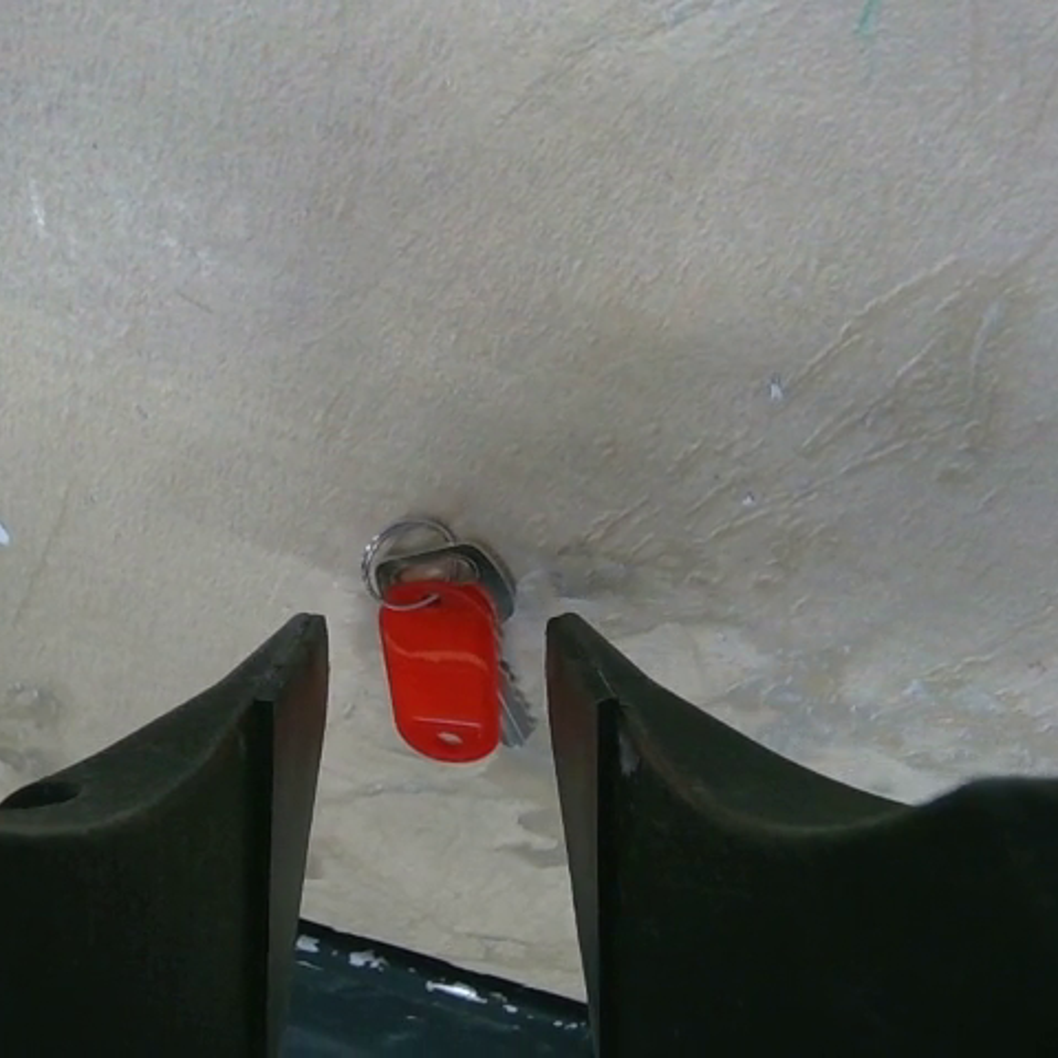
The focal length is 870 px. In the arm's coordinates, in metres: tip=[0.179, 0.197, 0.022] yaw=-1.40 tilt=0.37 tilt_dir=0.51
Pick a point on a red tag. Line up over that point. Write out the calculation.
Red tag: pixel (439, 644)
Spot straight below the gripper: (442, 600)
Error right in the image ≈ -0.001 m
Error up in the image ≈ -0.009 m
Image right, in the arm's axes = (cos(yaw), sin(yaw)) = (cos(-1.40), sin(-1.40)) = (0.170, -0.985)
Image up, in the arm's axes = (-sin(yaw), cos(yaw)) = (0.985, 0.170)
Move = error right · image right + error up · image up = -0.001 · (0.170, -0.985) + (-0.009) · (0.985, 0.170) = (-0.009, -0.001) m
New position = tip + move = (0.179, 0.197) + (-0.009, -0.001) = (0.170, 0.196) m
Length of the move = √((-0.009)² + (-0.001)²) = 0.009 m
Already lined up (within 0.02 m)? 0.009 < 0.02, so yes
